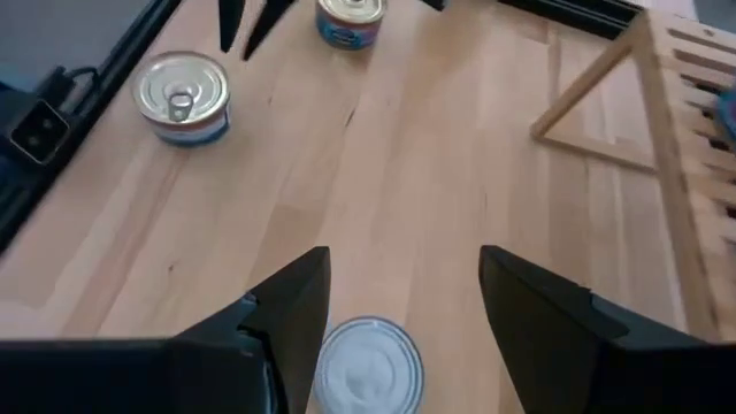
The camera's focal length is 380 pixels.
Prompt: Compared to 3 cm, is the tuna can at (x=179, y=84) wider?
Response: yes

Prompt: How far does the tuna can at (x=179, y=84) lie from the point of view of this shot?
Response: 344 mm

